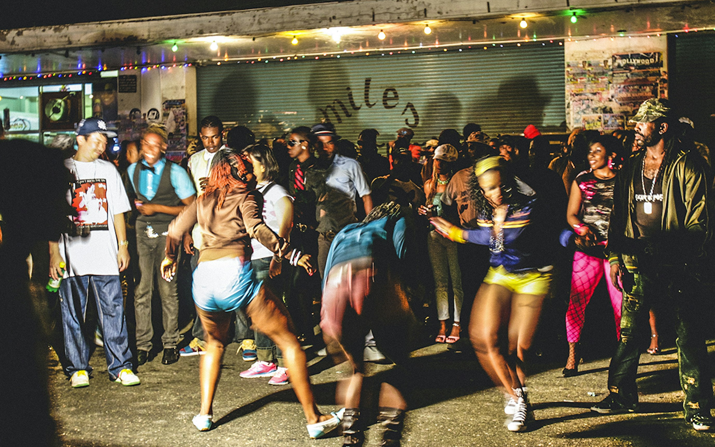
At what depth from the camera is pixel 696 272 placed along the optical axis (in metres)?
4.66

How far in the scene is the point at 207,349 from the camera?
15.8 feet

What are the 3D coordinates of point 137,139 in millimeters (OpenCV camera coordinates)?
(-2473, -944, 7460)

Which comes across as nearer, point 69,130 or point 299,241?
point 299,241

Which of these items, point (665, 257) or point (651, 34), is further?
point (651, 34)

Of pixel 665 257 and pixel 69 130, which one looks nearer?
pixel 665 257

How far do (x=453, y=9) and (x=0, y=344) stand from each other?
31.7 ft

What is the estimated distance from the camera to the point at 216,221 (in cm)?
472

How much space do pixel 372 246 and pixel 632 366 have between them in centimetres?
237

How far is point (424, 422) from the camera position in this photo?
498 centimetres

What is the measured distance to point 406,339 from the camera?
13.7ft

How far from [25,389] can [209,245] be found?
1.44m

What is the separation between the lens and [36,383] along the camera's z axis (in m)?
4.05

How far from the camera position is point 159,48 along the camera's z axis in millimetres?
13921

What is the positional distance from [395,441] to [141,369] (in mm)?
3442

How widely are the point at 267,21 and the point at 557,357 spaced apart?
888cm

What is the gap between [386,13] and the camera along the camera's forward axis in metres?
12.0

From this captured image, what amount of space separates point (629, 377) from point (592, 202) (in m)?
1.64

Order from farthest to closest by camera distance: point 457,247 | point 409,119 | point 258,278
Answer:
1. point 409,119
2. point 457,247
3. point 258,278

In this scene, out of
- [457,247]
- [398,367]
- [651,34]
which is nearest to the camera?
[398,367]

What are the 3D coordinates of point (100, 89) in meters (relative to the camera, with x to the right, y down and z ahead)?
(-5.69, -2.97, 14.64)

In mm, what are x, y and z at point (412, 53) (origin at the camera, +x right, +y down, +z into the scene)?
(1060, -3278, 12655)

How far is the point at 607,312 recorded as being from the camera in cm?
812
